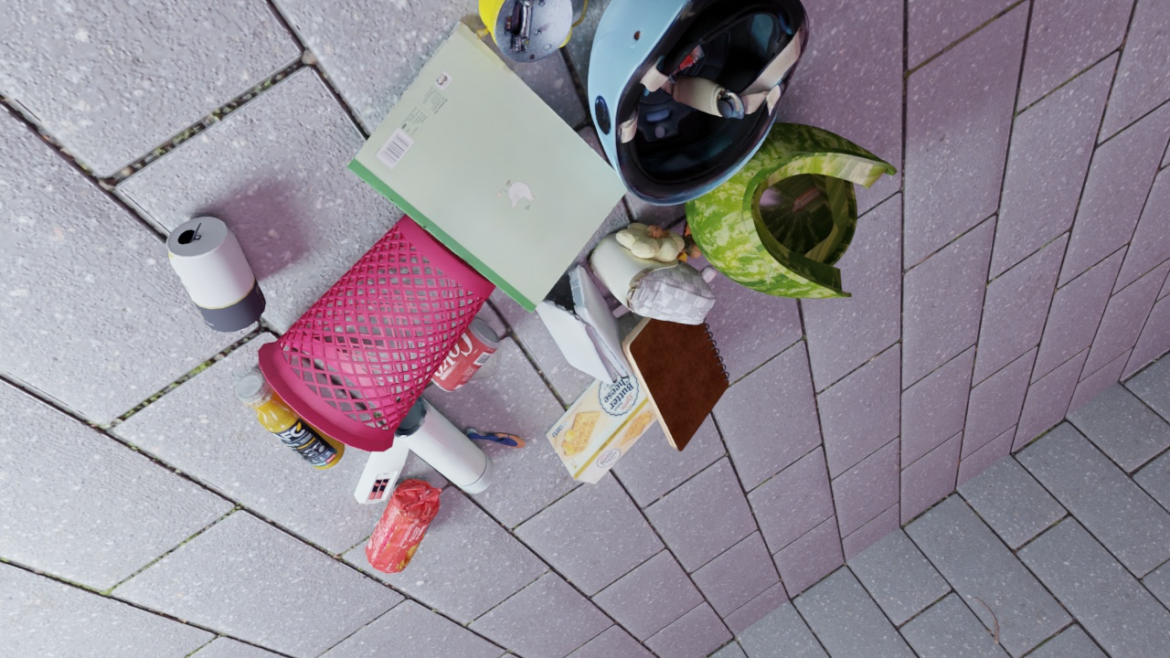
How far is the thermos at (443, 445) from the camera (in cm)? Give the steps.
Edge pixels: (404, 418), (491, 482)
Actual span across the line of sight ≈ 15.9 cm
Span in pixels = sqrt((491 - 404)^2 + (482 - 418)^2) = 108 px
Focal length ≈ 840 px
Depth = focal length * actual span / span in pixels = 840 * 15.9 / 108 = 123.7 cm
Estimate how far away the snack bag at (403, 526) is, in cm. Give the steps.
Edge pixels: (426, 481), (380, 571)
Actual span across the line of sight ≈ 15.9 cm
Span in pixels = sqrt((426 - 380)^2 + (571 - 481)^2) = 101 px
Depth = focal length * actual span / span in pixels = 840 * 15.9 / 101 = 132.2 cm
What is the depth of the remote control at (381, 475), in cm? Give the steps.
Edge pixels: (396, 438), (367, 504)
Actual span across the line of sight ≈ 10.7 cm
Span in pixels = sqrt((396 - 367)^2 + (504 - 438)^2) = 72 px
Depth = focal length * actual span / span in pixels = 840 * 10.7 / 72 = 124.8 cm
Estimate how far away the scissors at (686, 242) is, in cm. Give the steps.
Edge pixels: (688, 223), (682, 262)
Actual span across the line of sight ≈ 5.7 cm
Span in pixels = sqrt((688 - 682)^2 + (262 - 223)^2) = 39 px
Depth = focal length * actual span / span in pixels = 840 * 5.7 / 39 = 122.8 cm
